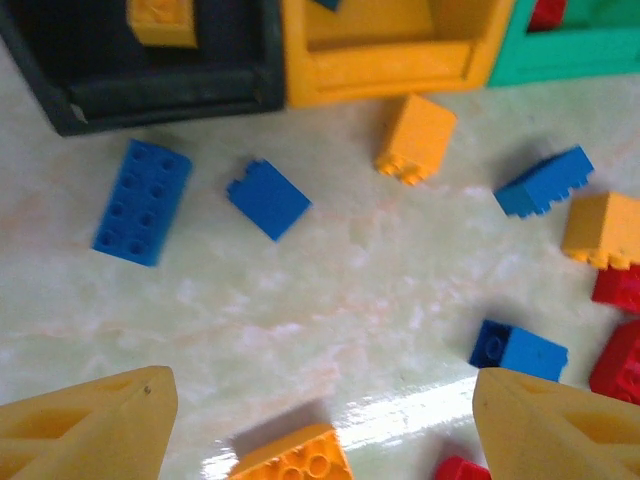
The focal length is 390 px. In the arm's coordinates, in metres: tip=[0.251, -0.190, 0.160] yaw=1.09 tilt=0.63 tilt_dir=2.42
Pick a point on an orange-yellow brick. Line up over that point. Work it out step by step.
Orange-yellow brick: at (295, 457)
Where the gripper would land: (284, 313)
Error right in the picture: about 0.006 m
Error up in the picture: about -0.079 m
Picture right, in the arm's axes = (cos(yaw), sin(yaw)) = (cos(1.09), sin(1.09)) = (0.462, 0.887)
Picture up, in the arm's axes = (-sin(yaw), cos(yaw)) = (-0.887, 0.462)
Move = error right * picture right + error up * picture up = 0.006 * (0.462, 0.887) + (-0.079) * (-0.887, 0.462) = (0.073, -0.031) m
Goal = tip + move = (0.251, -0.190) + (0.073, -0.031) = (0.324, -0.221) m
Length of the move = sqrt(0.073^2 + (-0.031)^2) = 0.079 m
Lined up before moving (within 0.02 m)? 0.079 >= 0.02, so no
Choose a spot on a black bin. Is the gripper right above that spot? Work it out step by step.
Black bin: at (160, 95)
Where the gripper would land: (284, 313)
Error right in the picture: about -0.069 m
Error up in the picture: about 0.113 m
Picture right, in the arm's axes = (cos(yaw), sin(yaw)) = (cos(1.09), sin(1.09)) = (0.462, 0.887)
Picture up, in the arm's axes = (-sin(yaw), cos(yaw)) = (-0.887, 0.462)
Move = error right * picture right + error up * picture up = -0.069 * (0.462, 0.887) + 0.113 * (-0.887, 0.462) = (-0.132, -0.009) m
Goal = tip + move = (0.251, -0.190) + (-0.132, -0.009) = (0.119, -0.199) m
Length of the move = sqrt((-0.132)^2 + (-0.009)^2) = 0.132 m
Lined up (within 0.02 m)? 0.132 >= 0.02, so no
